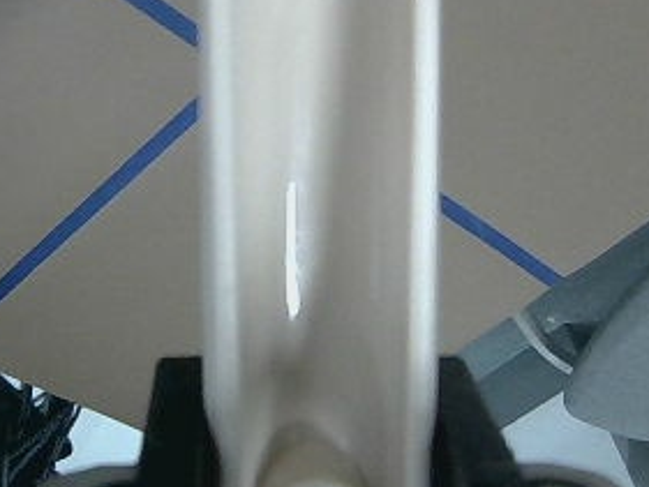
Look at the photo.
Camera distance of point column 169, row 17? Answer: 43.4 cm
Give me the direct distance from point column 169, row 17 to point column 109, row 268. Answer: 15.0 cm
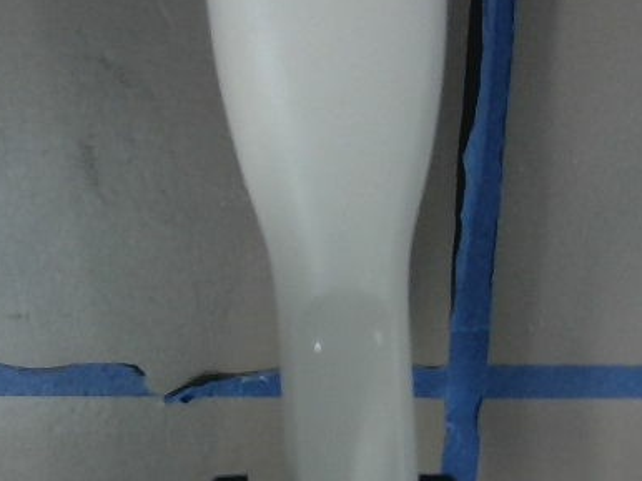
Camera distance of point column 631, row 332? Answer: 19.8 cm
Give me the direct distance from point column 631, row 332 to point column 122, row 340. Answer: 12.9 cm
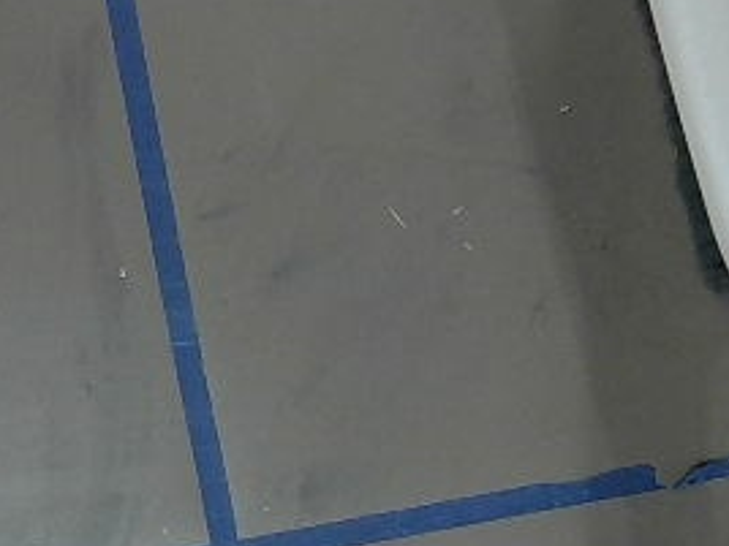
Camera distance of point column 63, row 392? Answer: 44.7 cm
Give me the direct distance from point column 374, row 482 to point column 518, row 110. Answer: 14.0 cm
